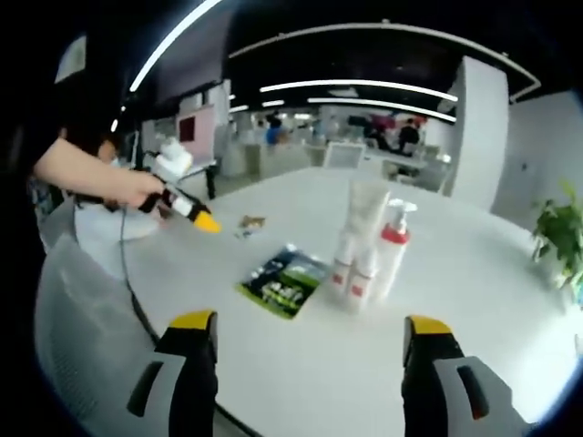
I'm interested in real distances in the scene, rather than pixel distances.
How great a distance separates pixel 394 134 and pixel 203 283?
427.8cm

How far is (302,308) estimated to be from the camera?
0.916 feet

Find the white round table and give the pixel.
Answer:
(474,300)

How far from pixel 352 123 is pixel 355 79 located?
104.3 cm

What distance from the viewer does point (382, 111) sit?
131.61 inches

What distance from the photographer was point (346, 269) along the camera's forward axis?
0.828ft

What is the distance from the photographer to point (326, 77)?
127.97 inches

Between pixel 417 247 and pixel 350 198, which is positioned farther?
pixel 417 247

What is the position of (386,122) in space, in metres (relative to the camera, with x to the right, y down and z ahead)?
(1.773, -2.241, 3.397)

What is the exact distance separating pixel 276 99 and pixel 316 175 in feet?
13.392

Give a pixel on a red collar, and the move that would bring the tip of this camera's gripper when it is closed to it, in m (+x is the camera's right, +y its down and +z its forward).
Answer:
(393,235), offset (0.107, -0.045, 0.106)

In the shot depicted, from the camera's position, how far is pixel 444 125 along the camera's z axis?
3123mm

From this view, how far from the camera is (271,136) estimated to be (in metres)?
2.854

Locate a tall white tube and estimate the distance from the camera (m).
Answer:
[364,211], 0.248 m

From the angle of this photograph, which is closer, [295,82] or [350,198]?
[350,198]

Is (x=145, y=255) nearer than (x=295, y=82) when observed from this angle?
Yes

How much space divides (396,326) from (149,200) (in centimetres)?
47.9

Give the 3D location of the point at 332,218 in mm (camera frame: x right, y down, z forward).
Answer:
(84, -28, 559)

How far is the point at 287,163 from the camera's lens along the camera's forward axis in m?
2.737

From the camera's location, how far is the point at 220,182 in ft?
10.503
